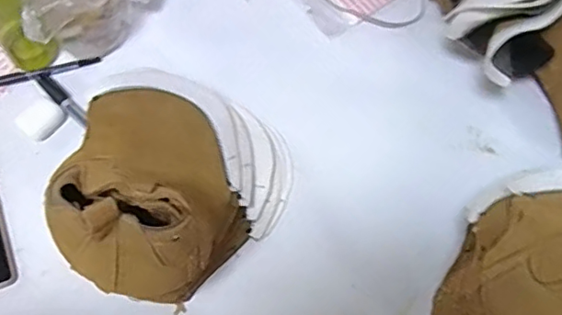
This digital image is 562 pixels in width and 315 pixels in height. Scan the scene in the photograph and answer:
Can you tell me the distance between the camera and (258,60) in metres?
0.77

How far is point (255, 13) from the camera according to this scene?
0.80 meters

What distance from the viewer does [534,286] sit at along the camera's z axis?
40.5 centimetres

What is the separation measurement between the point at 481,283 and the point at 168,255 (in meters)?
0.26

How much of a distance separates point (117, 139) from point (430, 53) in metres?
0.47

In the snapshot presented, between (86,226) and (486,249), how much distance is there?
1.108 ft

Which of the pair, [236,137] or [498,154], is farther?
[498,154]

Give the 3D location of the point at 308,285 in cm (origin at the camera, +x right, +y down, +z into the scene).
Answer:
(3.2, 15.0, 66.0)

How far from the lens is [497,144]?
0.75 m

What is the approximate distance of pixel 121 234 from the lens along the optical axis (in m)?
0.44

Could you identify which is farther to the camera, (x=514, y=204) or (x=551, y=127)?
(x=551, y=127)

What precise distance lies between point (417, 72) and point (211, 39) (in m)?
0.29

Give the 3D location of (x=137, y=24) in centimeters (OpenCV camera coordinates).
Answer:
(-20.0, -18.5, 78.1)

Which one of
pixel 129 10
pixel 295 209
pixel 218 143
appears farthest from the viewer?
pixel 129 10

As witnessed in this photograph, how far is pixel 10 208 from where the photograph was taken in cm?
67.4

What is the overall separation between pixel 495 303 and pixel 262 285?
28.2cm

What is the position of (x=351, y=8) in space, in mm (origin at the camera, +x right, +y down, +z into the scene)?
(100, -211, 811)

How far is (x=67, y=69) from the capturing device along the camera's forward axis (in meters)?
0.74

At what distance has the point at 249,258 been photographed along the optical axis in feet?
2.16

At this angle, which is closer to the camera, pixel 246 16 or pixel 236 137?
pixel 236 137

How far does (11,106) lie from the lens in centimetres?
71.0

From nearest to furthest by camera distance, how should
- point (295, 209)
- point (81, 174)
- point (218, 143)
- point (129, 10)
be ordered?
point (81, 174), point (218, 143), point (295, 209), point (129, 10)

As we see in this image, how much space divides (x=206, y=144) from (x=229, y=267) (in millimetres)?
154
